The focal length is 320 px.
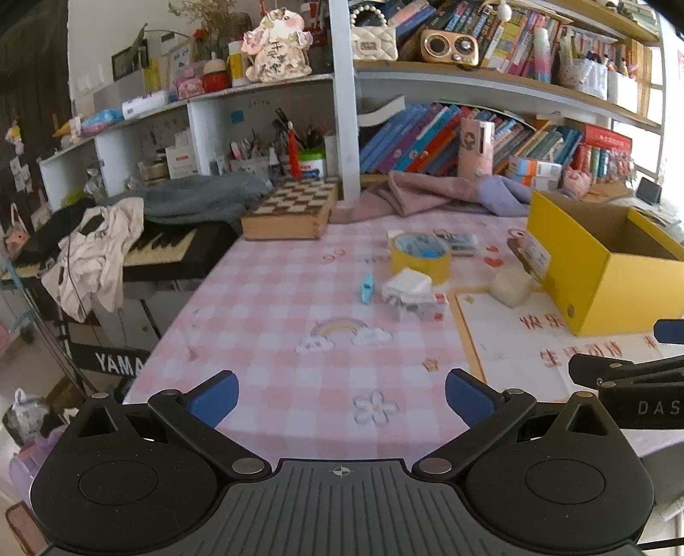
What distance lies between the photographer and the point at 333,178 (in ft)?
2.475

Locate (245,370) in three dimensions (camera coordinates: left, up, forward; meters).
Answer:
(0.103, -0.079, 0.319)

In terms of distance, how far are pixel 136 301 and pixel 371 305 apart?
1.074m

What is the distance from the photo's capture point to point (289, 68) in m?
0.570

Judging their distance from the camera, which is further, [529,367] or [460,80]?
[460,80]

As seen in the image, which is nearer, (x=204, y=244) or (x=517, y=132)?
(x=204, y=244)

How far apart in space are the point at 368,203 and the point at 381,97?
44.2 cm

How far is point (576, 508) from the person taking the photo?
38 mm

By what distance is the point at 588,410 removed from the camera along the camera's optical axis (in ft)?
0.230

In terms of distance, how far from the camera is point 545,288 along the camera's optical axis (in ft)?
1.337

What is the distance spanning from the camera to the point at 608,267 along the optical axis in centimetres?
25.9

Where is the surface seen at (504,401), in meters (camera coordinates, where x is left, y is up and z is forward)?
(-0.051, -0.034, 0.089)

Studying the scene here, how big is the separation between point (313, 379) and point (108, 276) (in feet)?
1.658

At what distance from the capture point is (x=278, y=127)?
2.890 feet

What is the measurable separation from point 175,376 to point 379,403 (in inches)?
8.77

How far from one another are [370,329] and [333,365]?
0.068m

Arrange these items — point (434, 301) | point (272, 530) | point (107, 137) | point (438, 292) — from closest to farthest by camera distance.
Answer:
point (272, 530)
point (434, 301)
point (438, 292)
point (107, 137)

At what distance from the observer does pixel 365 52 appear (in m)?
0.550

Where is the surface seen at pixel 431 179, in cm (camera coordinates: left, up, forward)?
(-19.3, 25.2, 64.7)

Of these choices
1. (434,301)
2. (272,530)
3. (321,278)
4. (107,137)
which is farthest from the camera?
(107,137)

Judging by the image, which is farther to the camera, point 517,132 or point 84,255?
point 517,132

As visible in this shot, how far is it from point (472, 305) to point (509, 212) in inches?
14.95

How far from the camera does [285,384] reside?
304 mm
